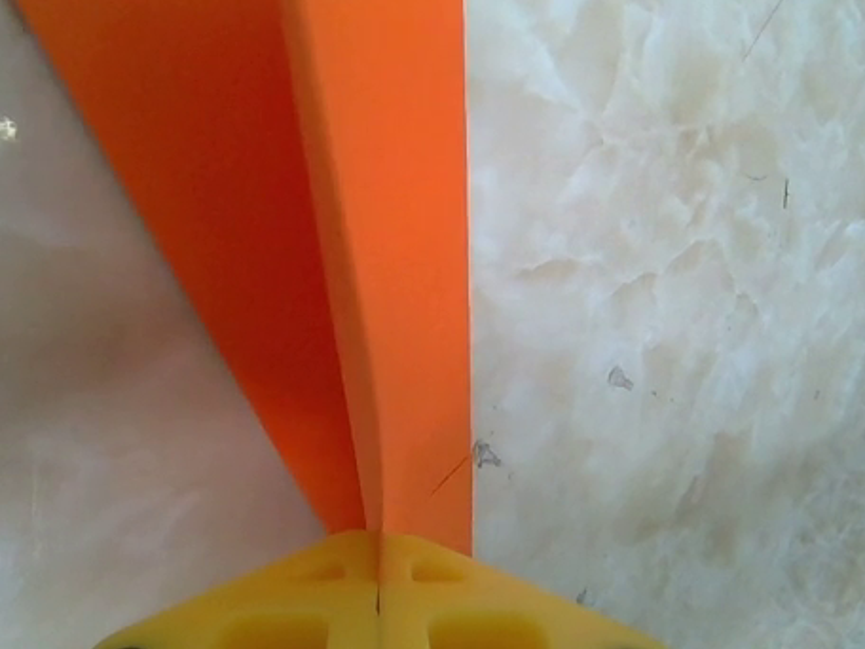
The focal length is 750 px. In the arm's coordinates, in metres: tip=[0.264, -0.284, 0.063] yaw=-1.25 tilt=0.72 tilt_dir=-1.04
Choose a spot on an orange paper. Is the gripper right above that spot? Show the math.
Orange paper: at (236, 179)
Where the gripper would land: (198, 429)
Offset right in the picture ≈ 0.008 m
Offset up in the picture ≈ 0.043 m
Picture right, in the arm's axes = (cos(yaw), sin(yaw)) = (cos(-1.25), sin(-1.25)) = (0.315, -0.949)
Picture up, in the arm's axes = (-sin(yaw), cos(yaw)) = (0.949, 0.315)
Move = offset right × picture right + offset up × picture up = 0.008 × (0.315, -0.949) + 0.043 × (0.949, 0.315) = (0.043, 0.006) m
New position = tip + move = (0.264, -0.284) + (0.043, 0.006) = (0.307, -0.278) m
Length of the move = √(0.043² + 0.006²) = 0.043 m
Lined up (within 0.02 m)? 0.043 ≥ 0.02, so no
